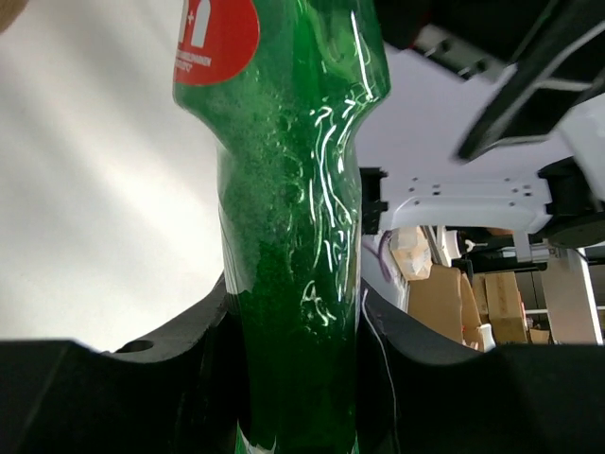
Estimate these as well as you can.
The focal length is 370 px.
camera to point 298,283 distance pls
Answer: 73 mm
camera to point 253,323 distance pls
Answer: 77 mm
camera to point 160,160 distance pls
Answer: 366 mm
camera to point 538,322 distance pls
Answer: 3800 mm
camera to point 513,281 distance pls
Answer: 3472 mm
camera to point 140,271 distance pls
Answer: 326 mm
